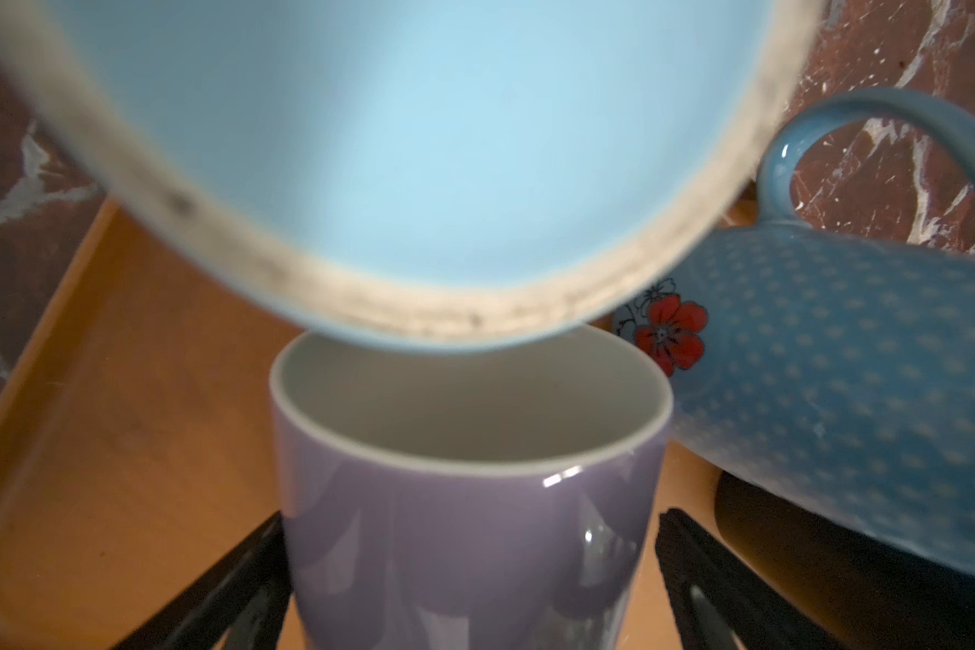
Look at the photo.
A puck slides from the white-dotted blue ceramic mug near (826, 343) horizontally toward the right border of the image. Will it go over the image's central vertical line?
=> no
If I flick the orange tray near (116, 478) sideways toward whichever left-or-right border of the image is closest, does it go left or right?
=> left
From the middle of the image, which direction, right or left, should a sideways sweep go so that it reaches the border having never met the white-dotted blue ceramic mug near (826, 343)?
=> left
